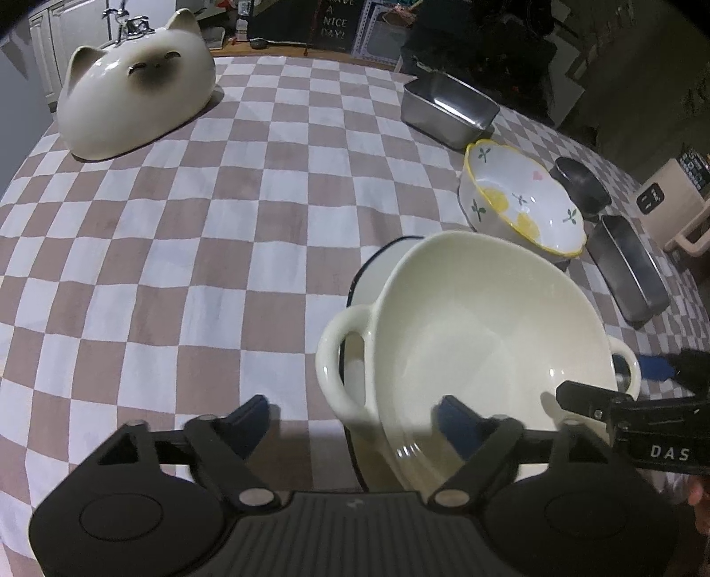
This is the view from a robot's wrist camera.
The camera depth at the cream two-handled bowl seen at x=479, y=337 is 20 centimeters.
The camera depth at the checkered worktop seen at x=178, y=222 is 21 centimeters.
The camera depth at the spot at pixel x=329, y=202 is 25 centimeters.
The camera depth at the spot at pixel x=208, y=206 is 22 centimeters.
The camera depth at the spot at pixel x=258, y=451 is 16 centimeters.
The camera depth at the spot at pixel x=121, y=341 is 16 centimeters.
